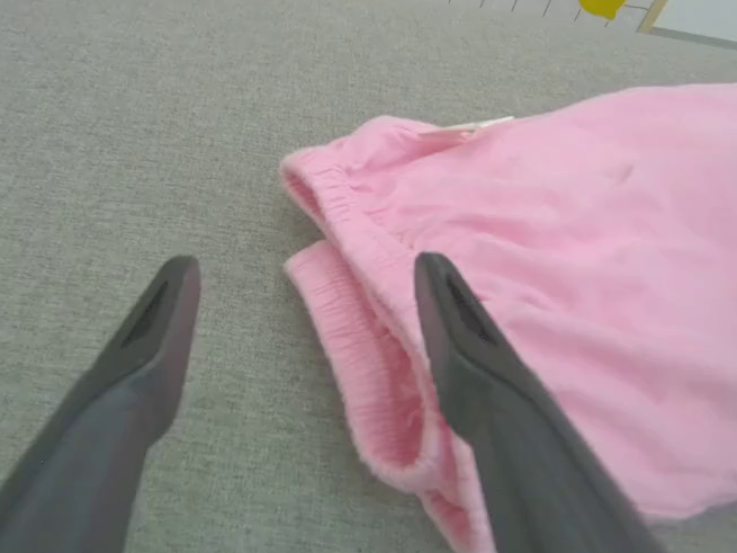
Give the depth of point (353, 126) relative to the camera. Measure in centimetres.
24.2 cm
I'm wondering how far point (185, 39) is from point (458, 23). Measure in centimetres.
17.2 cm
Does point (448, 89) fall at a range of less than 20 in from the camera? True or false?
true
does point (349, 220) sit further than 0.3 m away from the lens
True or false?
false
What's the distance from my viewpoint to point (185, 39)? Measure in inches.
10.5 in
